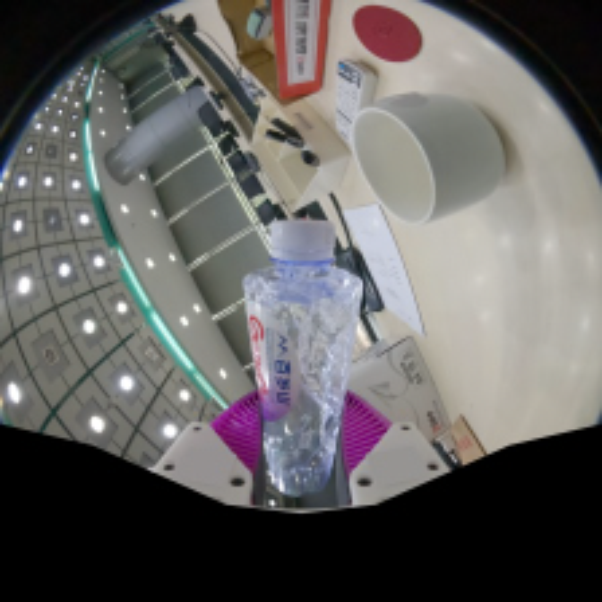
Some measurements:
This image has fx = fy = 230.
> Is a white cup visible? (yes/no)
Yes
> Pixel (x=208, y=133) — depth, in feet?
15.8 ft
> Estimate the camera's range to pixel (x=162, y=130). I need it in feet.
8.9 ft
